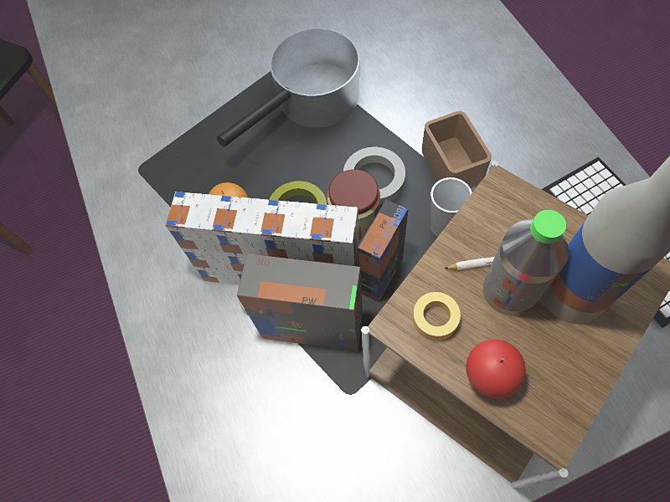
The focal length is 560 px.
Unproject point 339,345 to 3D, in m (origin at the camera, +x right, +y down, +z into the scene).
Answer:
(0.007, 0.152, 0.897)

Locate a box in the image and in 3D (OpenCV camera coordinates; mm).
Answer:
(259, 232), at (-105, -26, 781)

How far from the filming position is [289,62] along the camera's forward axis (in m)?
1.139

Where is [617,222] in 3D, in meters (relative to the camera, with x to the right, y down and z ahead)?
(0.251, -0.025, 0.498)

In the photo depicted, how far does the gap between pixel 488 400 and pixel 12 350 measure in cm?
147.2

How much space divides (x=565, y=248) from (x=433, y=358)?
19.7 cm

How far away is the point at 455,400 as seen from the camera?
861 millimetres

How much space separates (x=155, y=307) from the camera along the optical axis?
38.05 inches

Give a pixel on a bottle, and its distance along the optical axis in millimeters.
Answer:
(526,263), 566 millimeters

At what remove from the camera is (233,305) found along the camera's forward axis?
959mm

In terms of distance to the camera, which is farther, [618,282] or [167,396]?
[167,396]

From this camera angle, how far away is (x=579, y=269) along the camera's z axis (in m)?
0.575

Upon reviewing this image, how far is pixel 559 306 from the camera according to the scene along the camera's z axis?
652 mm

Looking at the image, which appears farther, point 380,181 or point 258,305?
point 380,181

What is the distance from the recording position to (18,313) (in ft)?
5.443

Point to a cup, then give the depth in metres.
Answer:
[446, 199], 0.960 metres

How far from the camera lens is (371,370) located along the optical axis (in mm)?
888

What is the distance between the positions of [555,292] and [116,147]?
875mm

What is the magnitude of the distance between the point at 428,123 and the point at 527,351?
19.58 inches

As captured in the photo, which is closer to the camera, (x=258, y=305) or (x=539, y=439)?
(x=539, y=439)
